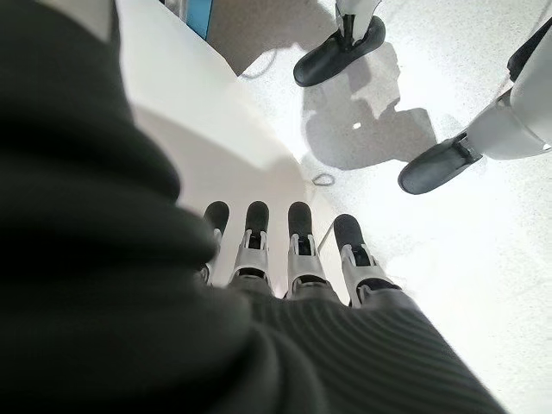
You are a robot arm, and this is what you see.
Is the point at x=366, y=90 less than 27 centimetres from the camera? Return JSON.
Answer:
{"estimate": false}
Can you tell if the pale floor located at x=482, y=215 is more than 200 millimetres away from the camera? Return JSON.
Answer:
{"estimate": true}
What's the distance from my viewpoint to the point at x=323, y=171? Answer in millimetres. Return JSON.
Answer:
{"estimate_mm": 574}
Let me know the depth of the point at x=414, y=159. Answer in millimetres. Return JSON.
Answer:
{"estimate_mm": 496}
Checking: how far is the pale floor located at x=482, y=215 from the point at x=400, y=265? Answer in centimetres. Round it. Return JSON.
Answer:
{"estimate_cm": 17}
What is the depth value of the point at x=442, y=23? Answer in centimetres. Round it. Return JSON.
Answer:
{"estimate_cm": 46}
